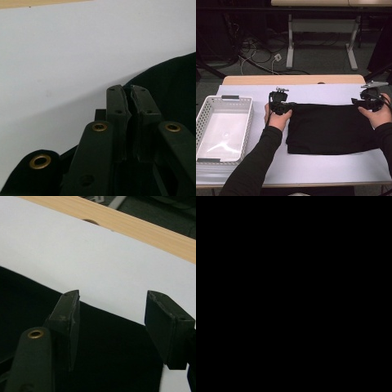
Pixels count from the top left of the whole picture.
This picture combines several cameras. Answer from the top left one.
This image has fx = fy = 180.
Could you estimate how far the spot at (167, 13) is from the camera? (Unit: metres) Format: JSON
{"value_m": 0.329}

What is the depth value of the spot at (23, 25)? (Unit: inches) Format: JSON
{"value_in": 9.5}

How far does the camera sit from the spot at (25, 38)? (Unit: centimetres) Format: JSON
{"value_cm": 23.2}

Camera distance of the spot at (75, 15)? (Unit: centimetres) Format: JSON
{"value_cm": 27.1}

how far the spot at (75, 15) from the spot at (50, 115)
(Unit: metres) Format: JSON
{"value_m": 0.164}

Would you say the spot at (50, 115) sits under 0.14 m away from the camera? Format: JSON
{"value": false}

